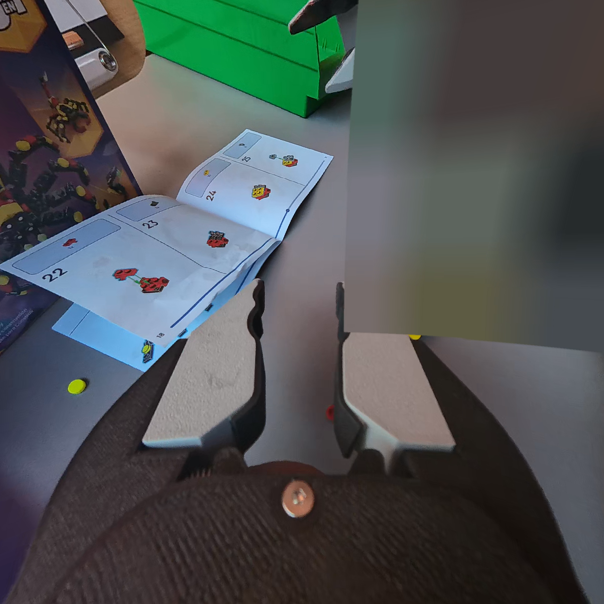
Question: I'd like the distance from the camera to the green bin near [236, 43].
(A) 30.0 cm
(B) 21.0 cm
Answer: (A) 30.0 cm

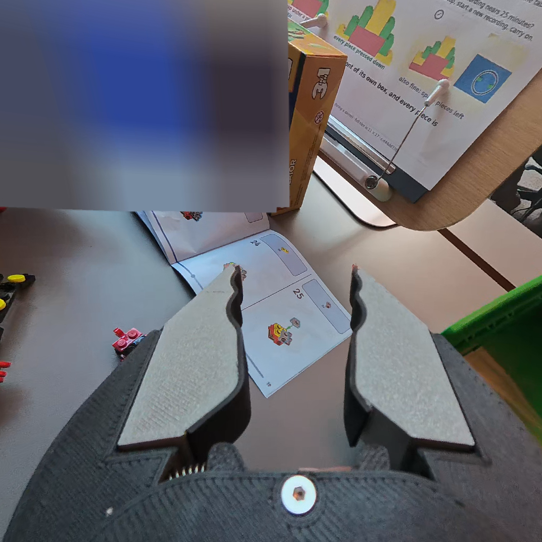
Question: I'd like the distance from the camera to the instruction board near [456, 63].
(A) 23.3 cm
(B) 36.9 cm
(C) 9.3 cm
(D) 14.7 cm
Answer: (A) 23.3 cm

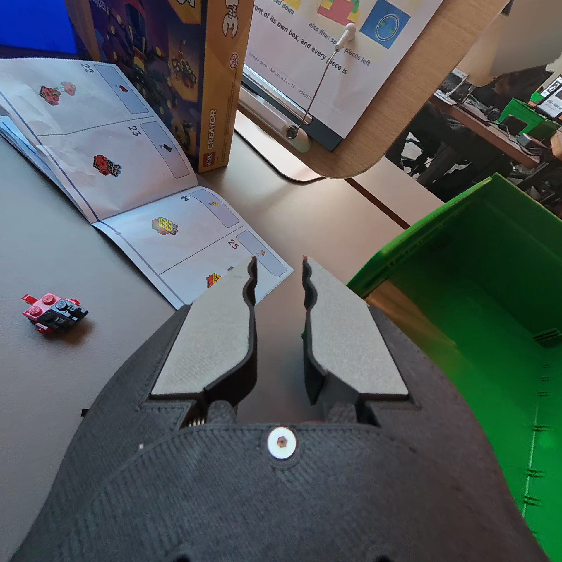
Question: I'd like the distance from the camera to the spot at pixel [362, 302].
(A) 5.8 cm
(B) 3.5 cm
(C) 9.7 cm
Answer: (C) 9.7 cm

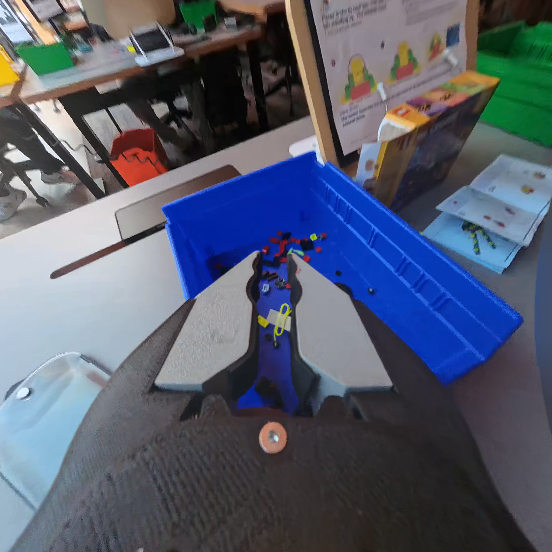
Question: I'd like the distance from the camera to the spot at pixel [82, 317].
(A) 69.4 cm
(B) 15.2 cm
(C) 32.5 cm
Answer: (C) 32.5 cm

